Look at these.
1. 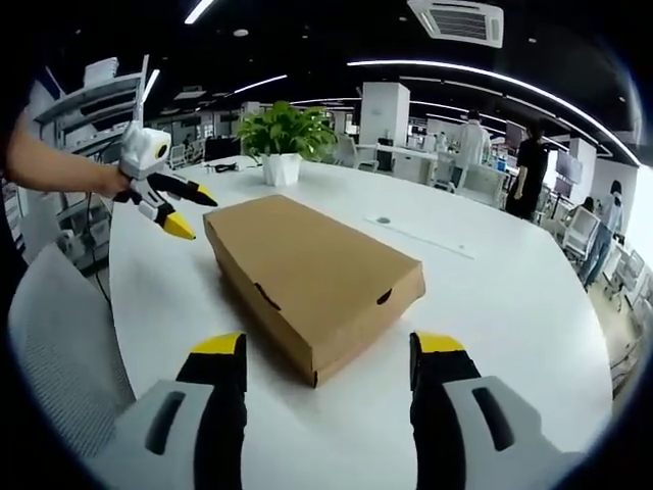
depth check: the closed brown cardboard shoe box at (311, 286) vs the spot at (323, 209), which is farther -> spot at (323, 209)
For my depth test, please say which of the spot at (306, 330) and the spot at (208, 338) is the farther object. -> spot at (208, 338)
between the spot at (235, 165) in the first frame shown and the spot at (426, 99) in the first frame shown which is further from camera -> spot at (426, 99) in the first frame shown
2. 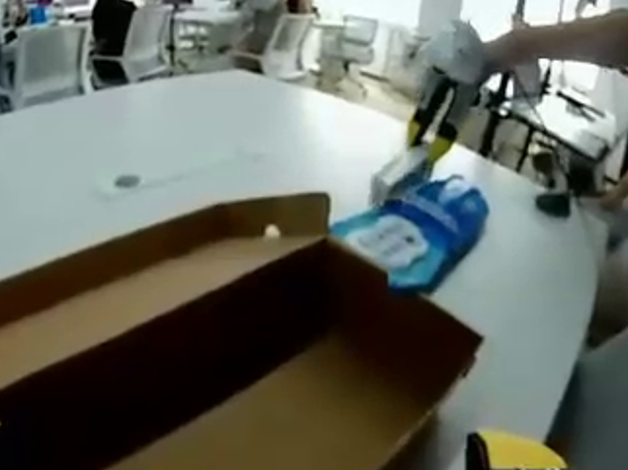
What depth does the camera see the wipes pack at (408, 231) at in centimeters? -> 48.1
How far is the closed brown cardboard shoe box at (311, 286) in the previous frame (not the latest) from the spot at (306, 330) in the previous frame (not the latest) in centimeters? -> 4.7
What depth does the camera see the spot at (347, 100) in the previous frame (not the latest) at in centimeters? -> 554.7
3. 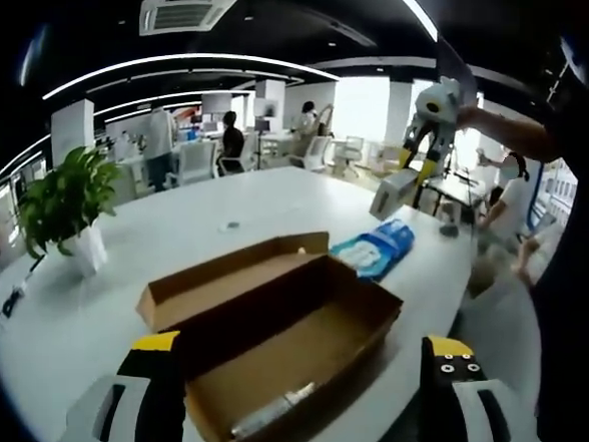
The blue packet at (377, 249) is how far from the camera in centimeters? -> 47.3
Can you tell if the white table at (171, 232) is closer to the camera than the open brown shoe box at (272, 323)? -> Nope.
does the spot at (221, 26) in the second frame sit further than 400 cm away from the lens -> Nope.
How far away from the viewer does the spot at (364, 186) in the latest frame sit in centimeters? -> 360.5
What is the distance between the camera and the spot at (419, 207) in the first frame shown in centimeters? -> 66.4
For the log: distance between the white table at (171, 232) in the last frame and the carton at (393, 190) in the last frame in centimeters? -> 60.5
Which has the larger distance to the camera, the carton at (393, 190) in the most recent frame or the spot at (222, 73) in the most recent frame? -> spot at (222, 73) in the most recent frame
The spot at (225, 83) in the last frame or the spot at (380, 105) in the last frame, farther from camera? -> spot at (225, 83) in the last frame
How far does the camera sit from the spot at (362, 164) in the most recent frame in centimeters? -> 470.6
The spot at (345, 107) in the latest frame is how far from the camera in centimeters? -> 473.1
